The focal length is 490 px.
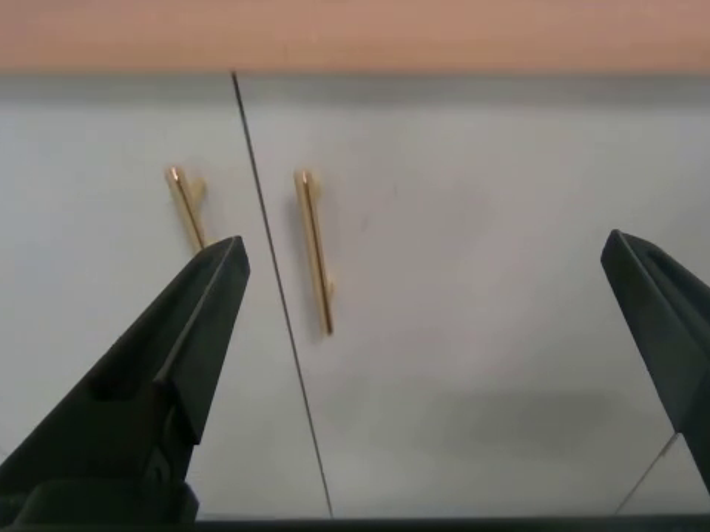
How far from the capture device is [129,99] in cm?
28.1

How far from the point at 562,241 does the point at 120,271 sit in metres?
0.328

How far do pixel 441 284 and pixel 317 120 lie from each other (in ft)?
0.516

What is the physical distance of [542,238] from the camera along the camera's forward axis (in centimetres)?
32.8

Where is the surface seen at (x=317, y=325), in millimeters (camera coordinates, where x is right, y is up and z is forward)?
(-31, -50, 412)

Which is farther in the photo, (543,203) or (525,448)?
(525,448)

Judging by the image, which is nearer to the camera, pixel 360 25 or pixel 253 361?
pixel 360 25

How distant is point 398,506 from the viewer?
2.266 ft

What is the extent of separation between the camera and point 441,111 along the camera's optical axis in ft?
0.883

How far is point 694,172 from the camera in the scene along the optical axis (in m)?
0.282

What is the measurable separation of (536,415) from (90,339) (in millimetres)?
436

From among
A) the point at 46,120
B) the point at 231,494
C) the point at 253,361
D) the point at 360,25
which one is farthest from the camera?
the point at 231,494

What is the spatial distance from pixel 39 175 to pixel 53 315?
0.150m

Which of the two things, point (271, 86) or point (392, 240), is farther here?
point (392, 240)

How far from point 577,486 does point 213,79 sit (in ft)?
2.090

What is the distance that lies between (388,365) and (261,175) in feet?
0.724

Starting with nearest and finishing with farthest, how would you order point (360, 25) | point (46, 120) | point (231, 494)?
point (360, 25) < point (46, 120) < point (231, 494)

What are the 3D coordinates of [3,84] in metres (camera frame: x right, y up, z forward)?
(-0.194, 0.101, 0.282)

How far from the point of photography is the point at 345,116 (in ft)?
0.908

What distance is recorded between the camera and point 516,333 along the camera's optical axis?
0.399 meters

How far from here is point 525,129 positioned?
0.272m

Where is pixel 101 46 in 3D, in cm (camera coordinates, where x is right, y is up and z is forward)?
(-12.8, 11.2, 25.4)

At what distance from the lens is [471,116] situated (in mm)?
270
